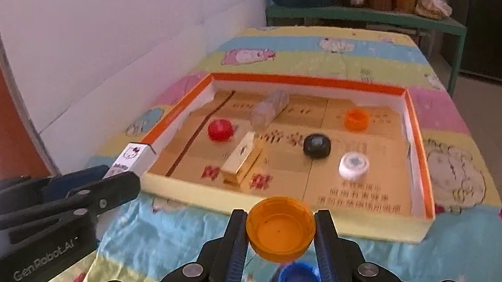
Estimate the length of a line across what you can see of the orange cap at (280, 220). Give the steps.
Actual size ≈ 2.9 cm
Edge pixels: (280, 196), (280, 263)
Apparent size = 263 − 196 = 67 px
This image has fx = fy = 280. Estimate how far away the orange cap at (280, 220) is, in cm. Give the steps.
Depth = focal length × actual size / apparent size = 280 × 2.9 / 67 = 12.1 cm
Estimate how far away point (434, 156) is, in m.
0.288
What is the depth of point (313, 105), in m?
0.378
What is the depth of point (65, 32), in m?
0.240
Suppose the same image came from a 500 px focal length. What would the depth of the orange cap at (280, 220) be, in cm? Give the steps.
Depth = focal length × actual size / apparent size = 500 × 2.9 / 67 = 21.6 cm
